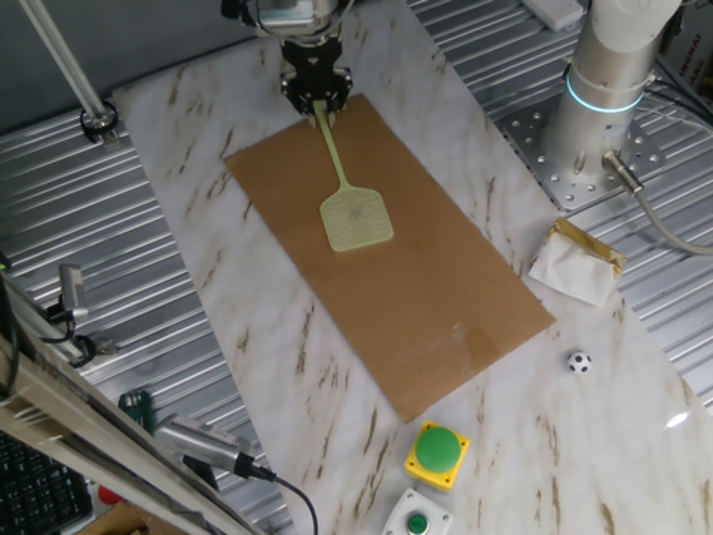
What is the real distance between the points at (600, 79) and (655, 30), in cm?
11.6
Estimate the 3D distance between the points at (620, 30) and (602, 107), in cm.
15.5
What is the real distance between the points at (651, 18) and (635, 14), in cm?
2.2
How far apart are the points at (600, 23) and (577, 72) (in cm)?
11.6
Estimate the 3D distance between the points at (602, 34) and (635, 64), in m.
0.072
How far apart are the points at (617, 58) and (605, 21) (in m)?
0.066
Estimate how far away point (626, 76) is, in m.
1.021
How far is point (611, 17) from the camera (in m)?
0.933
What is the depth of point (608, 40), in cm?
97.1
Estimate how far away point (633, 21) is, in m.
0.924
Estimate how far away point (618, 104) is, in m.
1.076
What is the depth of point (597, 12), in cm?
94.0
